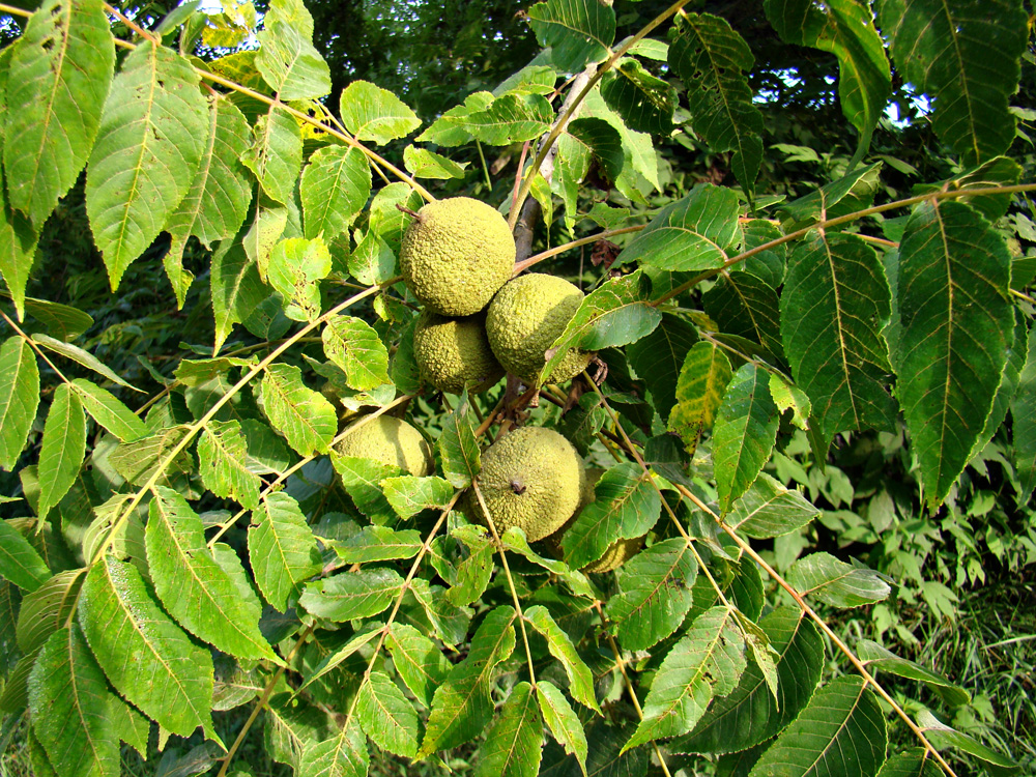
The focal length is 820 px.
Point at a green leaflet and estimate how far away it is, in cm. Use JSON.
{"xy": [950, 335], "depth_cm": 25.4}
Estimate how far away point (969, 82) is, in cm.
25.3
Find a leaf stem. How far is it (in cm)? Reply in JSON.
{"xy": [216, 410], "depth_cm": 36.2}
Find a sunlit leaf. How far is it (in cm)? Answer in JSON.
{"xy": [144, 153], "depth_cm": 29.7}
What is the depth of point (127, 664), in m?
0.28
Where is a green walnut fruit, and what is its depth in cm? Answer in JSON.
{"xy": [528, 482], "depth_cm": 36.1}
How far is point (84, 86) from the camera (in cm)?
27.6
